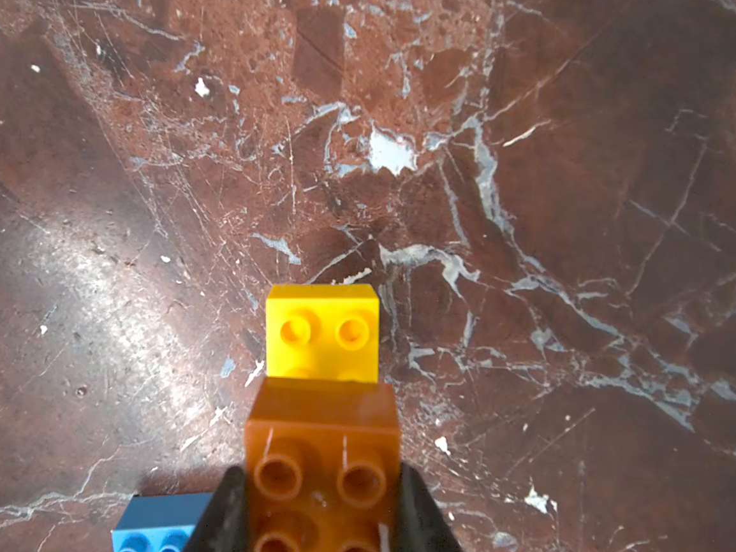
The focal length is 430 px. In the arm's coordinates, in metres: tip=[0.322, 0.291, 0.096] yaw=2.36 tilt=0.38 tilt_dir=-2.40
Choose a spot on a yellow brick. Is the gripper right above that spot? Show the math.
Yellow brick: pixel (321, 317)
Spot straight below the gripper: (320, 484)
Offset right in the image ≈ 0.001 m
Offset up in the image ≈ 0.028 m
Image right, in the arm's axes = (cos(yaw), sin(yaw)) = (cos(2.36), sin(2.36)) = (-0.710, 0.704)
Image up, in the arm's axes = (-sin(yaw), cos(yaw)) = (-0.704, -0.710)
Move = offset right × image right + offset up × image up = 0.001 × (-0.710, 0.704) + 0.028 × (-0.704, -0.710) = (-0.020, -0.019) m
Goal = tip + move = (0.322, 0.291) + (-0.020, -0.019) = (0.302, 0.272) m
Length of the move = √((-0.020)² + (-0.019)²) = 0.028 m
Lined up (within 0.02 m)? 0.028 ≥ 0.02, so no
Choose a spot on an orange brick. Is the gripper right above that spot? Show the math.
Orange brick: pixel (321, 434)
Spot straight below the gripper: (320, 484)
Offset right in the image ≈ 0.000 m
Offset up in the image ≈ 0.014 m
Image right, in the arm's axes = (cos(yaw), sin(yaw)) = (cos(2.36), sin(2.36)) = (-0.710, 0.704)
Image up, in the arm's axes = (-sin(yaw), cos(yaw)) = (-0.704, -0.710)
Move = offset right × image right + offset up × image up = 0.000 × (-0.710, 0.704) + 0.014 × (-0.704, -0.710) = (-0.010, -0.010) m
Goal = tip + move = (0.322, 0.291) + (-0.010, -0.010) = (0.312, 0.281) m
Length of the move = √((-0.010)² + (-0.010)²) = 0.014 m
Lined up (within 0.02 m)? 0.014 < 0.02, so yes
